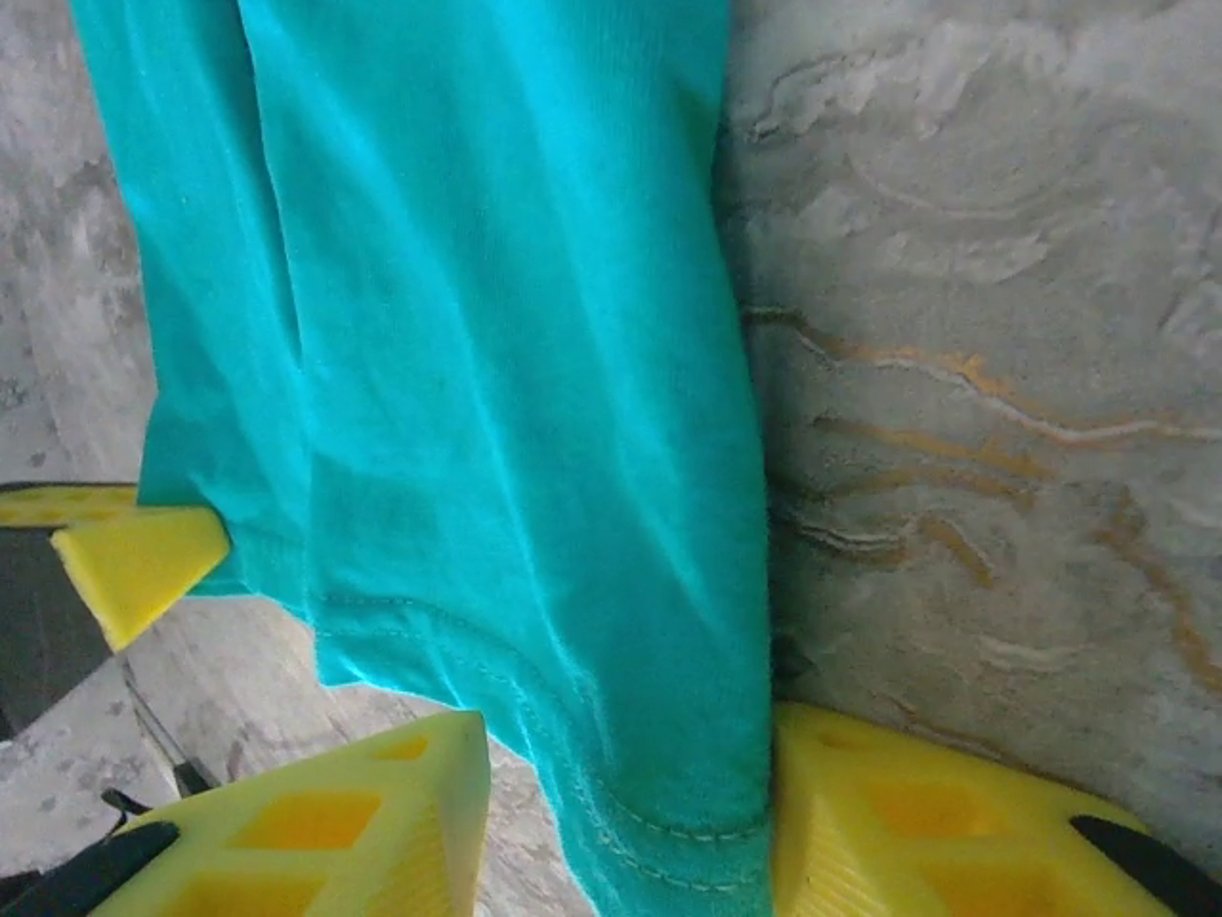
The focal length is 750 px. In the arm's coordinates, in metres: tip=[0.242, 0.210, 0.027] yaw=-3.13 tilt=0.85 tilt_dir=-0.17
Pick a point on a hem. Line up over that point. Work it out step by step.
Hem: pixel (451, 660)
Spot straight below the gripper: (622, 741)
Offset right in the image: about -0.048 m
Offset up in the image: about -0.011 m (measured in the arm's xy plane; from this camera angle, the point appears above the landing spot)
Image right, in the arm's axes = (cos(yaw), sin(yaw)) = (cos(-3.13), sin(-3.13)) = (-1.000, -0.012)
Image up, in the arm's axes = (-sin(yaw), cos(yaw)) = (0.012, -1.000)
Move = offset right * image right + offset up * image up = -0.048 * (-1.000, -0.012) + (-0.011) * (0.012, -1.000) = (0.048, 0.012) m
Target = tip + move = (0.242, 0.210) + (0.048, 0.012) = (0.290, 0.222) m
Distance to move = sqrt(0.048^2 + 0.012^2) = 0.049 m
Lined up to begin with (within 0.02 m)? 0.049 >= 0.02, so no
